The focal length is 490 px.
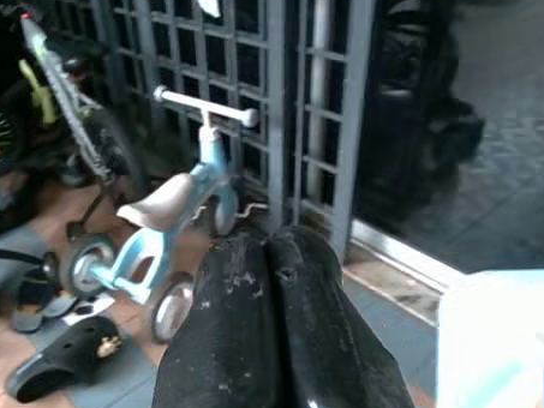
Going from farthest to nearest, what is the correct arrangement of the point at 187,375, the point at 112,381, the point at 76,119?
the point at 76,119 → the point at 112,381 → the point at 187,375

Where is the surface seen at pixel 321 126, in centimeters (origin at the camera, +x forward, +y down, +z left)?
(109.6, -16.8, -10.6)

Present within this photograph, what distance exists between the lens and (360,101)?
994 millimetres

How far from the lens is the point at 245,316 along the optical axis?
0.216 ft

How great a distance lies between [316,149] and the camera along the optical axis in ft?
3.67

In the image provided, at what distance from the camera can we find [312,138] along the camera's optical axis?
43.82 inches

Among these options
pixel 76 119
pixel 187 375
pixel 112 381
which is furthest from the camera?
pixel 76 119

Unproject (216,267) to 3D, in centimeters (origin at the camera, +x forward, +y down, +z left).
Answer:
(7.8, 1.0, 0.9)

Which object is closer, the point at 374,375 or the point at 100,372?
the point at 374,375

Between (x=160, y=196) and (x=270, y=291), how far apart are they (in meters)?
1.01

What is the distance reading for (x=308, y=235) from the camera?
0.09 metres

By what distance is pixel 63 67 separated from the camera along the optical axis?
1.18 metres

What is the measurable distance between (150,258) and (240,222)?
11.26 inches

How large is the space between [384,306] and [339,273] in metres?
1.07

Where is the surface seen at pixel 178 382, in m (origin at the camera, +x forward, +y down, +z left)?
(0.060, 0.022, 0.012)

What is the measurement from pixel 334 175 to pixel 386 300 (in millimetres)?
304

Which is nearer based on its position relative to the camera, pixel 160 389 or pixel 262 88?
pixel 160 389

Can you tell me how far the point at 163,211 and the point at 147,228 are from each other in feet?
0.17

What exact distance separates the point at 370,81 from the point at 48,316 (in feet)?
2.81

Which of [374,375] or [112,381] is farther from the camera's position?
[112,381]

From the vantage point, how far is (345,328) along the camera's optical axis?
0.07 meters

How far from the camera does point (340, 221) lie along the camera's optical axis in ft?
3.67

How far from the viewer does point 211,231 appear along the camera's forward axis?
1.24 metres
